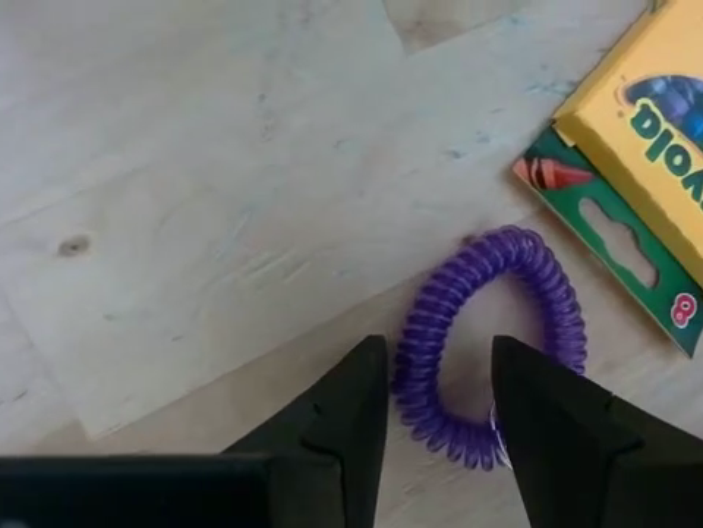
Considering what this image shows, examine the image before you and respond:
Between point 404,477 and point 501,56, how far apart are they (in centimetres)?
10.6

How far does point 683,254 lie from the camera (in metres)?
0.113

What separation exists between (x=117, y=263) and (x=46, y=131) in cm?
3.0

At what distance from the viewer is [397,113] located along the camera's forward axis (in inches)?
4.41

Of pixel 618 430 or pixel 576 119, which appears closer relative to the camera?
pixel 618 430

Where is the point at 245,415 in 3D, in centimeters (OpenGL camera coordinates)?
(-2.4, -3.4, -10.8)

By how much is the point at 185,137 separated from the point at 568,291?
0.095m

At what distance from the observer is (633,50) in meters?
0.108

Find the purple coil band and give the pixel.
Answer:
(423, 330)

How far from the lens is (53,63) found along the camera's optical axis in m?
0.103

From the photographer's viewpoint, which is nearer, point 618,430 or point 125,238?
point 618,430

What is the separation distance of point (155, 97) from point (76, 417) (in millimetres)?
70

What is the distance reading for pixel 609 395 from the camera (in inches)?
2.82

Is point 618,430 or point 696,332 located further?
point 696,332

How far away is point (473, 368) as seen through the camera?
0.114m

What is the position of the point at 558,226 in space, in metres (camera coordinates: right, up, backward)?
(0.053, 0.010, -0.117)

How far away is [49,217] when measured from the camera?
10.3cm

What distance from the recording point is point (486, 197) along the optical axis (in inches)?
4.52
